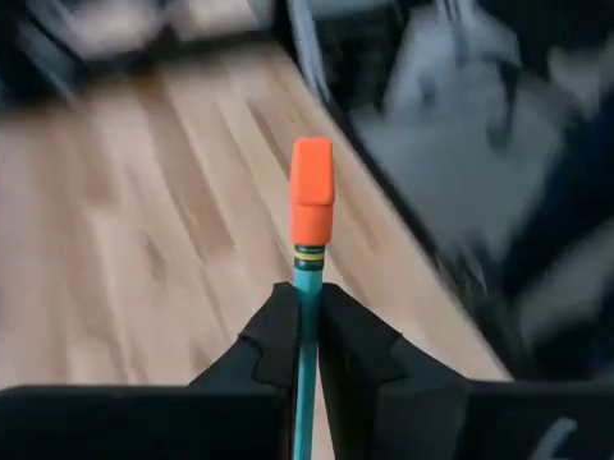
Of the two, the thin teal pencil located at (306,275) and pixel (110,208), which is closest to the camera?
The thin teal pencil located at (306,275)
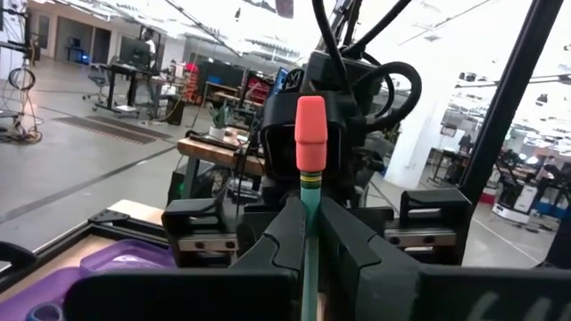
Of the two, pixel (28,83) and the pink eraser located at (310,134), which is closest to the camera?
The pink eraser located at (310,134)
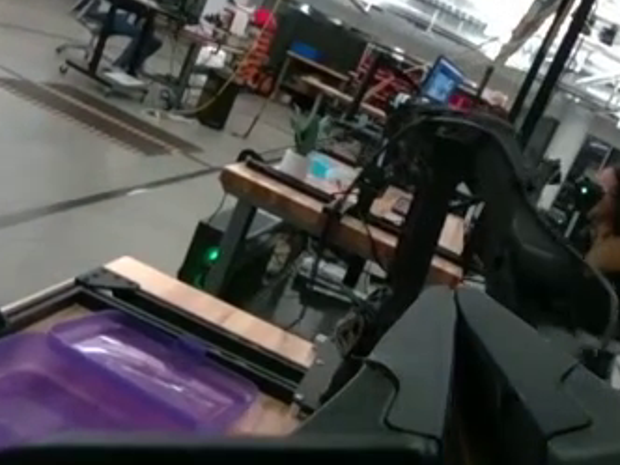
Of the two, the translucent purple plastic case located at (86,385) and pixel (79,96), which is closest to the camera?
The translucent purple plastic case located at (86,385)
